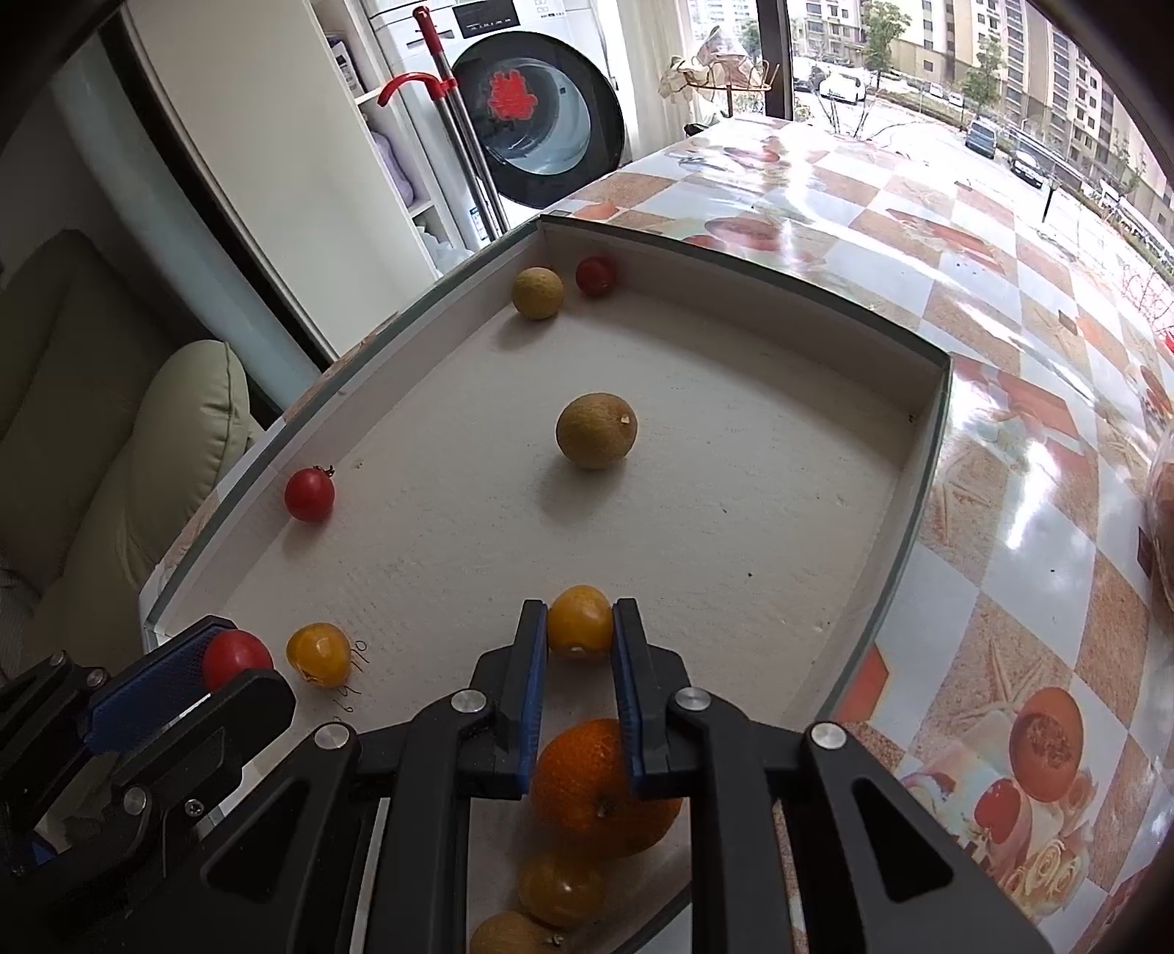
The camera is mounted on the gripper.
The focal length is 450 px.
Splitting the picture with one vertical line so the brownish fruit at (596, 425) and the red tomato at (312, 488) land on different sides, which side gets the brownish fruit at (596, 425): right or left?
right
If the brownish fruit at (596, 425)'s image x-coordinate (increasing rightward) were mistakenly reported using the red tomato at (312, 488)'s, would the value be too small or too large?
too small
